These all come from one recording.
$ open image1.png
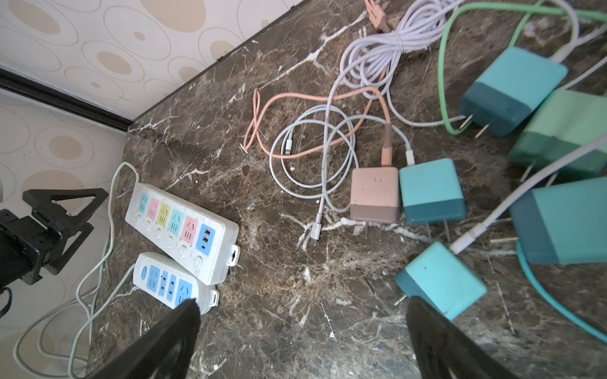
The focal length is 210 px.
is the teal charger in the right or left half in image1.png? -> Right.
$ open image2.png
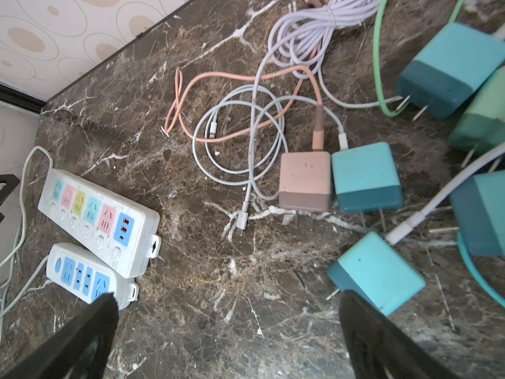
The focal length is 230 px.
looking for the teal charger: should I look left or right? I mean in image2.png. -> Right.
